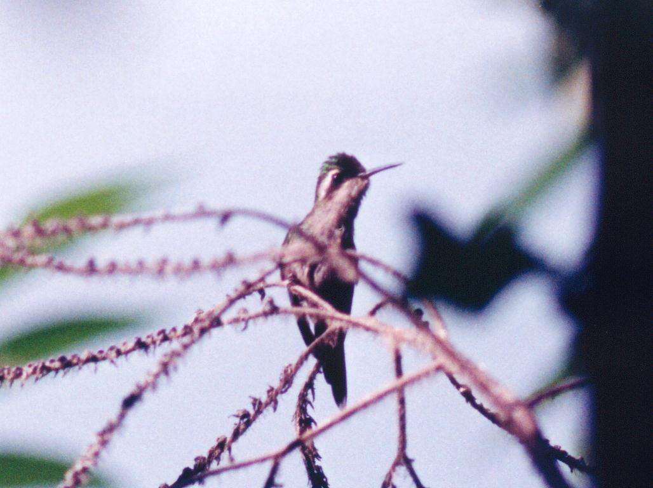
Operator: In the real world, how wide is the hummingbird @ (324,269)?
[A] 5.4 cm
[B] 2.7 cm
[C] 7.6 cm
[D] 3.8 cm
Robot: B
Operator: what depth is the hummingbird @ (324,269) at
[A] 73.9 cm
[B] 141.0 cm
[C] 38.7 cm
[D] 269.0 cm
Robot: C
